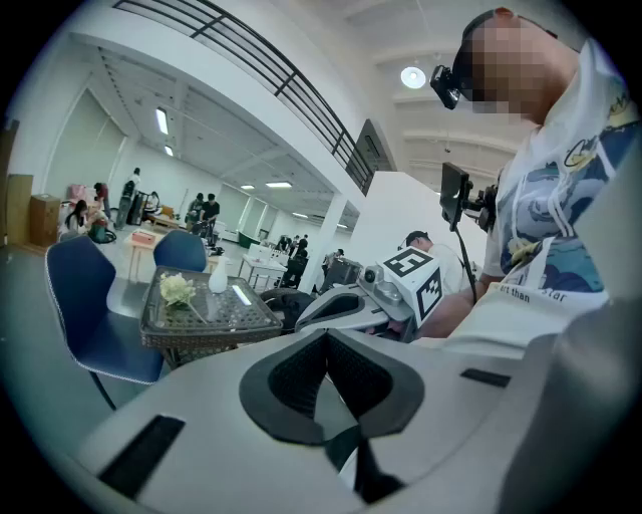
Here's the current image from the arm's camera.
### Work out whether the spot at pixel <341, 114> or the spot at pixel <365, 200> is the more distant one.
the spot at pixel <365, 200>

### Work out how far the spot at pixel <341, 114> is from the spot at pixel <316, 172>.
1.64 m

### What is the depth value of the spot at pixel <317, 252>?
3.30 m

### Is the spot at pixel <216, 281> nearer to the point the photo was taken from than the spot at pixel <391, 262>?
no

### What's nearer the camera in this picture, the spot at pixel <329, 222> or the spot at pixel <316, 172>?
the spot at pixel <316, 172>

